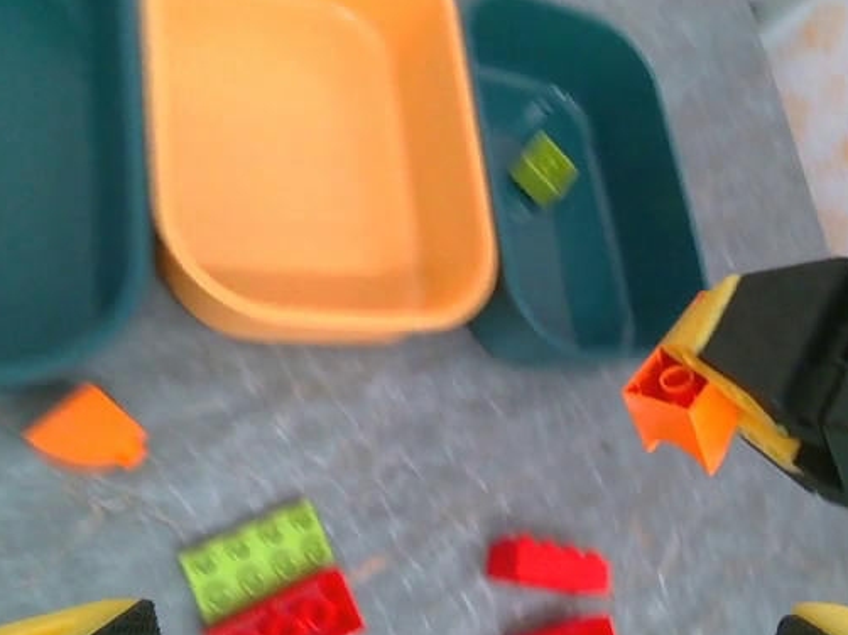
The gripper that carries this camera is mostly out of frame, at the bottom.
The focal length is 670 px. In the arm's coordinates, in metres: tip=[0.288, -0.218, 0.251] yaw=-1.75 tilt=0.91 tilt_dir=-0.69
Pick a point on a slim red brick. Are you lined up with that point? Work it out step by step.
Slim red brick: pixel (548, 563)
Going straight down, the gripper lands at: (177, 610)
Offset right in the picture ≈ 0.180 m
Offset up in the picture ≈ 0.023 m
Picture right, in the arm's axes = (cos(yaw), sin(yaw)) = (cos(-1.75), sin(-1.75)) = (-0.178, -0.984)
Picture up, in the arm's axes = (-sin(yaw), cos(yaw)) = (0.984, -0.178)
Move = offset right · picture right + offset up · picture up = 0.180 · (-0.178, -0.984) + 0.023 · (0.984, -0.178) = (-0.009, -0.181) m
Target = tip + move = (0.288, -0.218) + (-0.009, -0.181) = (0.279, -0.399) m
Distance to move = √((-0.009)² + (-0.181)²) = 0.181 m
Lined up (within 0.02 m)? 0.181 ≥ 0.02, so no
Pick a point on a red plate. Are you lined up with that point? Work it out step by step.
Red plate: pixel (281, 630)
Going straight down, the gripper lands at: (177, 610)
Offset right in the picture ≈ 0.042 m
Offset up in the picture ≈ -0.009 m
Picture right, in the arm's axes = (cos(yaw), sin(yaw)) = (cos(-1.75), sin(-1.75)) = (-0.178, -0.984)
Picture up, in the arm's axes = (-sin(yaw), cos(yaw)) = (0.984, -0.178)
Move = offset right · picture right + offset up · picture up = 0.042 · (-0.178, -0.984) + (-0.009) · (0.984, -0.178) = (-0.016, -0.040) m
Target = tip + move = (0.288, -0.218) + (-0.016, -0.040) = (0.272, -0.258) m
Distance to move = √((-0.016)² + (-0.040)²) = 0.043 m
Lined up (within 0.02 m)? 0.043 ≥ 0.02, so no
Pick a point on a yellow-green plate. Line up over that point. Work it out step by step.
Yellow-green plate: pixel (255, 558)
Going straight down, the gripper lands at: (177, 610)
Offset right in the picture ≈ 0.030 m
Offset up in the picture ≈ 0.023 m
Picture right, in the arm's axes = (cos(yaw), sin(yaw)) = (cos(-1.75), sin(-1.75)) = (-0.178, -0.984)
Picture up, in the arm's axes = (-sin(yaw), cos(yaw)) = (0.984, -0.178)
Move = offset right · picture right + offset up · picture up = 0.030 · (-0.178, -0.984) + 0.023 · (0.984, -0.178) = (0.017, -0.034) m
Target = tip + move = (0.288, -0.218) + (0.017, -0.034) = (0.305, -0.252) m
Distance to move = √(0.017² + (-0.034)²) = 0.038 m
Already lined up (within 0.02 m)? 0.038 ≥ 0.02, so no
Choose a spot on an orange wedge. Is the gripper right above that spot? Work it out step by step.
Orange wedge: pixel (88, 431)
Going straight down, the gripper lands at: (177, 610)
Offset right in the picture ≈ -0.046 m
Offset up in the picture ≈ 0.069 m
Picture right, in the arm's axes = (cos(yaw), sin(yaw)) = (cos(-1.75), sin(-1.75)) = (-0.178, -0.984)
Picture up, in the arm's axes = (-sin(yaw), cos(yaw)) = (0.984, -0.178)
Move = offset right · picture right + offset up · picture up = -0.046 · (-0.178, -0.984) + 0.069 · (0.984, -0.178) = (0.076, 0.033) m
Target = tip + move = (0.288, -0.218) + (0.076, 0.033) = (0.364, -0.185) m
Distance to move = √(0.076² + 0.033²) = 0.083 m
Lined up (within 0.02 m)? 0.083 ≥ 0.02, so no
